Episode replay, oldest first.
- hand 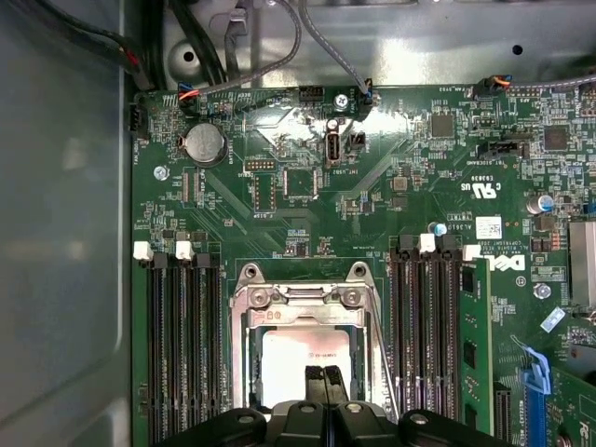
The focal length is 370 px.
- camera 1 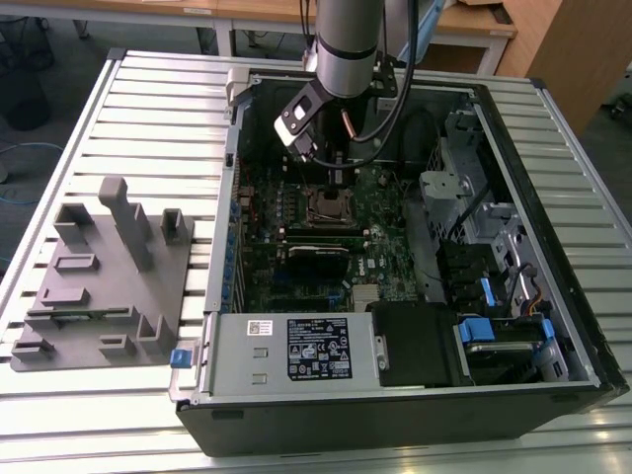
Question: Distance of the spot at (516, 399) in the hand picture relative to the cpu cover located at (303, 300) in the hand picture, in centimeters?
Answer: 12.0

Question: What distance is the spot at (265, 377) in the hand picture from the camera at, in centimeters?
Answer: 18.0

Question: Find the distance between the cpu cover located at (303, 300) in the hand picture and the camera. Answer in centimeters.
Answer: 18.4

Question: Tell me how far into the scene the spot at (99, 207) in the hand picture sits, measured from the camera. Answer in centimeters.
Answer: 16.8

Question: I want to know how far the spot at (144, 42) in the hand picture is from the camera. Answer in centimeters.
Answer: 20.4

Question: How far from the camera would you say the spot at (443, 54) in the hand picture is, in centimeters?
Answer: 20.5

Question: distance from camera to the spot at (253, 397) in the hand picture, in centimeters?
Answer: 18.5

